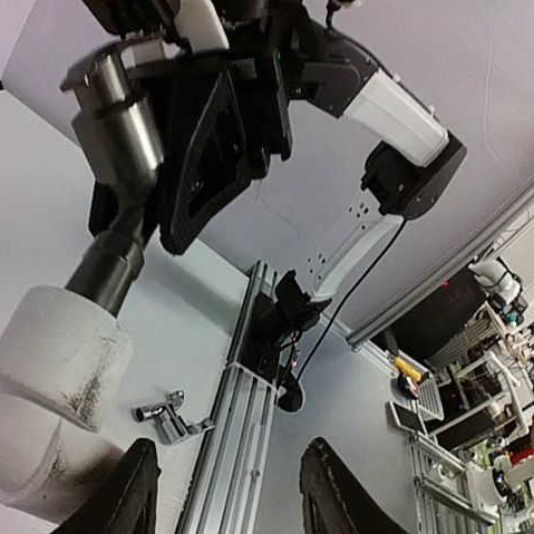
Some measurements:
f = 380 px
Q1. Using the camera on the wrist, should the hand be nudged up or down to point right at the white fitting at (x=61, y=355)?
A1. up

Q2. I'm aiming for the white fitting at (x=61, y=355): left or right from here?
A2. left

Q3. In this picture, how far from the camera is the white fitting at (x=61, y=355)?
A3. roughly 8.4 centimetres

